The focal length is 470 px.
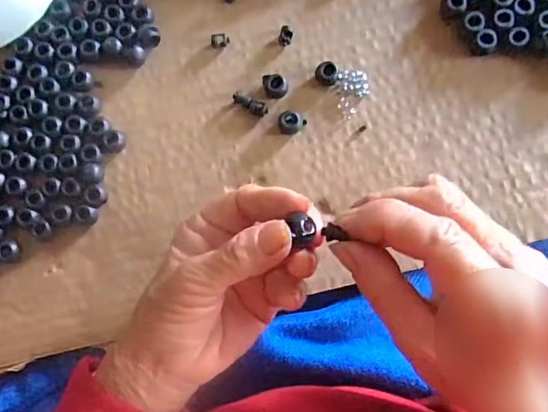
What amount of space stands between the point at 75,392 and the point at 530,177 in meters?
0.298

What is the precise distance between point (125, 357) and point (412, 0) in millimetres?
280

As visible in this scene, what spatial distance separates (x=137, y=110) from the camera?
12.52 inches

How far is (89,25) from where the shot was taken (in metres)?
0.313

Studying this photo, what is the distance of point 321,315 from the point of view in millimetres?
299

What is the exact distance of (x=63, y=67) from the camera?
311 millimetres

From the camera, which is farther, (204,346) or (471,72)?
(471,72)

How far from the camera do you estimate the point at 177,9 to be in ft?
1.055

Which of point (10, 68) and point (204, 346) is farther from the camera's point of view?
point (10, 68)

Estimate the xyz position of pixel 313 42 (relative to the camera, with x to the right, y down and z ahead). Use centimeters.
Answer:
(2.6, -10.9, 31.6)

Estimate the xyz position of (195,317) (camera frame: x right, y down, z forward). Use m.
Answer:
(-0.038, 0.054, 0.225)

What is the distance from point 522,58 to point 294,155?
0.151m

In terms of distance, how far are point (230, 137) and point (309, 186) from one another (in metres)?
0.062

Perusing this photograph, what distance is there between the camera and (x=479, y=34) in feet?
0.973

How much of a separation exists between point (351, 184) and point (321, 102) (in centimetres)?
5.7

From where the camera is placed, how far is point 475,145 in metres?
0.303

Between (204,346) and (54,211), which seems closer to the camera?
(204,346)

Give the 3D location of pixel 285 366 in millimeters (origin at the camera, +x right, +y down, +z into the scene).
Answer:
(7, 101, 296)

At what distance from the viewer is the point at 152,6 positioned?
1.046ft

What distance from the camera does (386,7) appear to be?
1.033 ft

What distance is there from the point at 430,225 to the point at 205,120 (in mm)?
182
